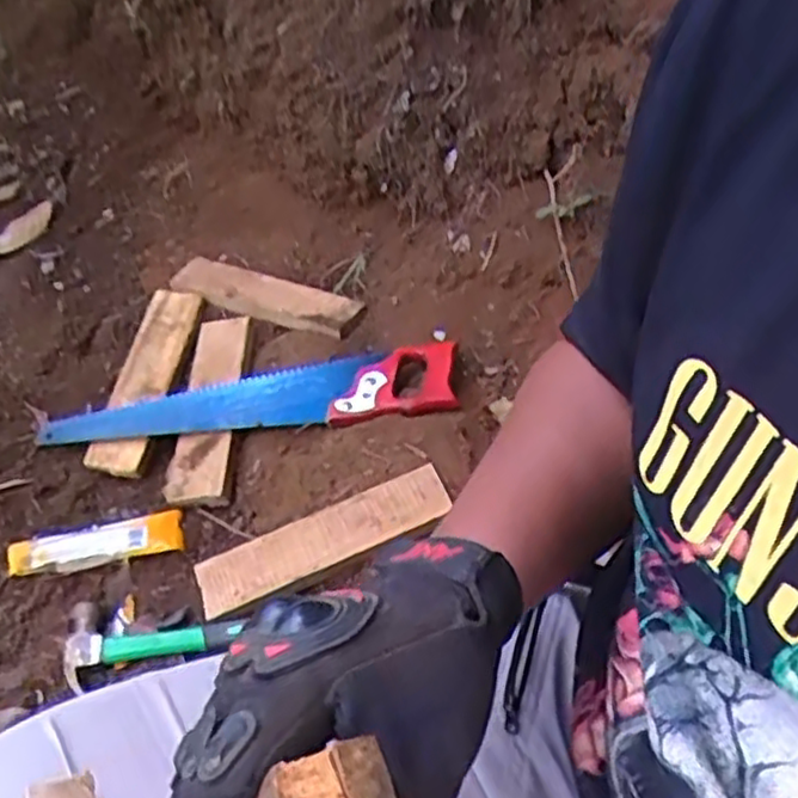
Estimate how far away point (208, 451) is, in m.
0.891
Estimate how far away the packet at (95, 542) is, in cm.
81.6
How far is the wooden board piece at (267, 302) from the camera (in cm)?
100.1
